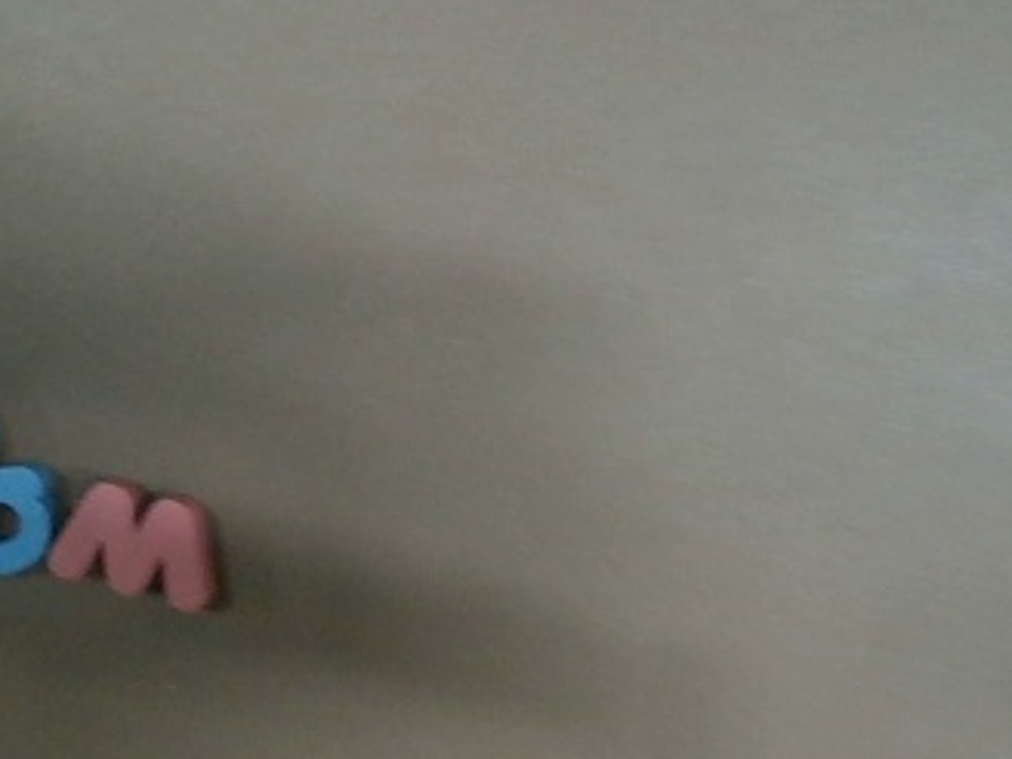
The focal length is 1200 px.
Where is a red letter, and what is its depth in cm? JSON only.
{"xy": [149, 547], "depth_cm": 26.3}
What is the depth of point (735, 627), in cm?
26.6
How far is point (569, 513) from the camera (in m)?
0.26
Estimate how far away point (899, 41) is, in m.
0.25
